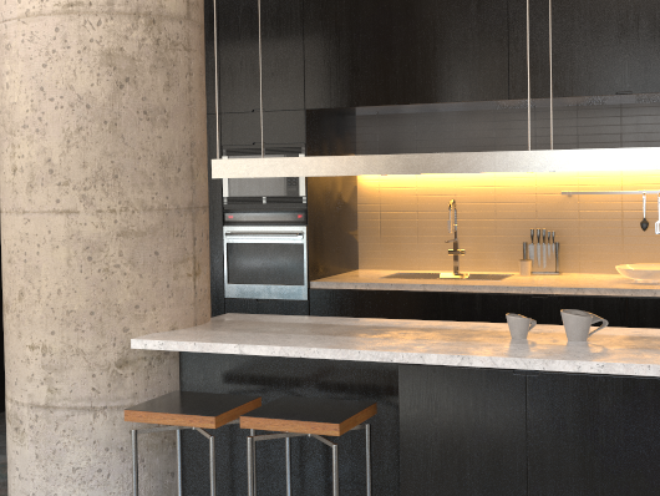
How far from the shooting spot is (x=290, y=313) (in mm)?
7926

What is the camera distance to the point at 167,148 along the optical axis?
17.7 ft

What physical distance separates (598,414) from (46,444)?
2642 mm

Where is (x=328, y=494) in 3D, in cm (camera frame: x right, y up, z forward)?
(-1, -116, 525)

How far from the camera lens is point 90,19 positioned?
17.1ft

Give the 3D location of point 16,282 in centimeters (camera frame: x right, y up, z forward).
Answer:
(-155, -17, 544)

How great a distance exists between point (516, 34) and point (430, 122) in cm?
145

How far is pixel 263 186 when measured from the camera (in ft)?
26.1

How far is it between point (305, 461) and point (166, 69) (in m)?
2.02

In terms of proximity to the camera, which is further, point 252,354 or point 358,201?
point 358,201

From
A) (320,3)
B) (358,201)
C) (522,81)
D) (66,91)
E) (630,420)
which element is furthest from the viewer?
(358,201)

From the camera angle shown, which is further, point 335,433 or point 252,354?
point 252,354

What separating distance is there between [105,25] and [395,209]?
12.6 feet

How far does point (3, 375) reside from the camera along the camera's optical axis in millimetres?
8135

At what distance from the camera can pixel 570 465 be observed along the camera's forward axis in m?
4.47

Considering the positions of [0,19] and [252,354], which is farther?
[0,19]

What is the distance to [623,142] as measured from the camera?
26.1ft

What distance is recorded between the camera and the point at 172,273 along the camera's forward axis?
546cm

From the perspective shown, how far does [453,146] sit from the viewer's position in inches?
332

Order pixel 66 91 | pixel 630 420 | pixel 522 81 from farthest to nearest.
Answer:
pixel 522 81, pixel 66 91, pixel 630 420

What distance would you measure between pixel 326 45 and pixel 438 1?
85 centimetres

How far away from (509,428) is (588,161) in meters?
1.14

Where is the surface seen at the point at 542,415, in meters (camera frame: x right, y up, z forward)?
(0.85, -0.67, 4.50)
